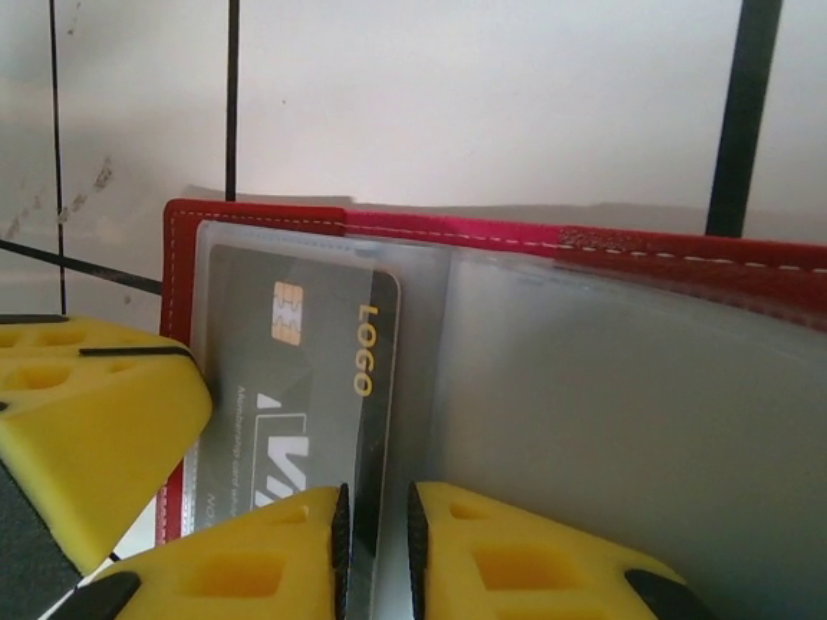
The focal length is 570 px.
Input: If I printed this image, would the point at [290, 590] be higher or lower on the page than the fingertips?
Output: In the image, the point at [290, 590] appears lower than the fingertips.
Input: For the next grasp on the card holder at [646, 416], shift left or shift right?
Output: Right for the card holder at [646, 416].
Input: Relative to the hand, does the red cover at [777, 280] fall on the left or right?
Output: I'd say right.
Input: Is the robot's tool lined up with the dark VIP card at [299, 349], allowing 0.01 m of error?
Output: No.
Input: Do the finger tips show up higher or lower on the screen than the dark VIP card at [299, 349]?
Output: In the image, the finger tips appear lower than the dark VIP card at [299, 349].
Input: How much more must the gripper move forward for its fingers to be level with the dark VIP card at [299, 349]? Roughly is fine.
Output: Something like 0.03 m.
